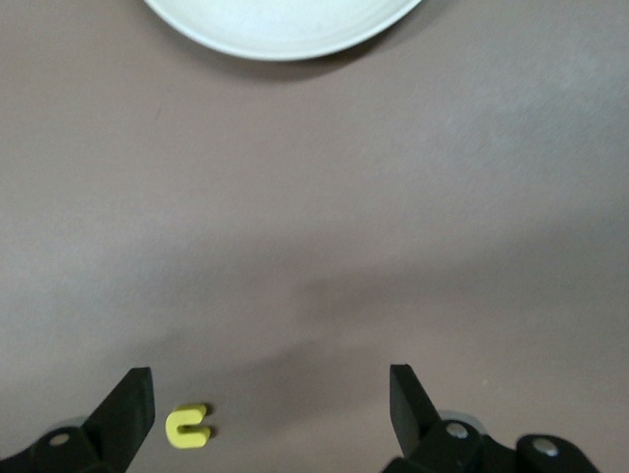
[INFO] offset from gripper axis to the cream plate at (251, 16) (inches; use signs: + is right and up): -0.6, 6.6
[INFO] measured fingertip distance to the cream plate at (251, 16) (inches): 7.3
